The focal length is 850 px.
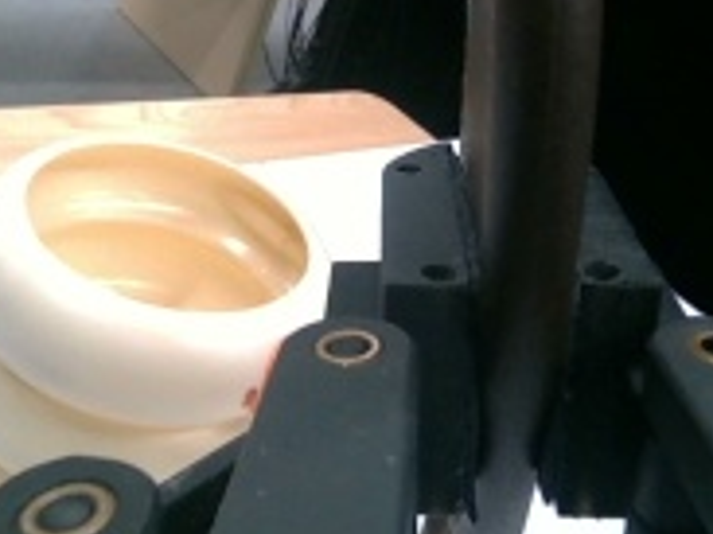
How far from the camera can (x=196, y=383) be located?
0.207 m

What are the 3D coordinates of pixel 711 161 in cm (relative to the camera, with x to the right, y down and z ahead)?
(50.6, -15.0, 117.3)

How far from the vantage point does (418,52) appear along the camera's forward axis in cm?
150.9

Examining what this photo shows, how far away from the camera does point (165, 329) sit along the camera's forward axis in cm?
20.2

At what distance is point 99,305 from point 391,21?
4.581 feet

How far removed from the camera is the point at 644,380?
0.078m

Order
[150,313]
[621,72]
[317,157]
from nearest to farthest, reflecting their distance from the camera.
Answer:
[150,313], [317,157], [621,72]

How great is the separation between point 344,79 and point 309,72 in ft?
0.239

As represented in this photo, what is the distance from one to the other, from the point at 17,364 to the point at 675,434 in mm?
177

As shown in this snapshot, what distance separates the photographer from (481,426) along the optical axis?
8.6 centimetres

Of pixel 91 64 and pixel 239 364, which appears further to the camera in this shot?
pixel 91 64

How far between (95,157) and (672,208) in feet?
3.672

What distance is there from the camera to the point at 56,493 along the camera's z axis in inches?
2.50

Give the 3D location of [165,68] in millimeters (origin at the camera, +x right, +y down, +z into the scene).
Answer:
(-468, -491, 2077)

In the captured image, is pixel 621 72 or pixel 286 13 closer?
pixel 621 72

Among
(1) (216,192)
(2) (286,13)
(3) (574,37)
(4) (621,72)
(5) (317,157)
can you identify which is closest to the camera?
(3) (574,37)

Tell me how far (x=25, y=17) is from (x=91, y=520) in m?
2.225

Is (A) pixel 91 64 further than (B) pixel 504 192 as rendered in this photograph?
Yes

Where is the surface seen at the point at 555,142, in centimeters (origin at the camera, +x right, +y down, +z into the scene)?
(1.7, -1.1, 7.2)

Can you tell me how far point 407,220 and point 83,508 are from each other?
0.048 m

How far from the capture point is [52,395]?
0.210 metres

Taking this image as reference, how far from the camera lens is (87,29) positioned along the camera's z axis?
83.11 inches

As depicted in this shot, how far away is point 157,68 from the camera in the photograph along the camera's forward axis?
81.19 inches
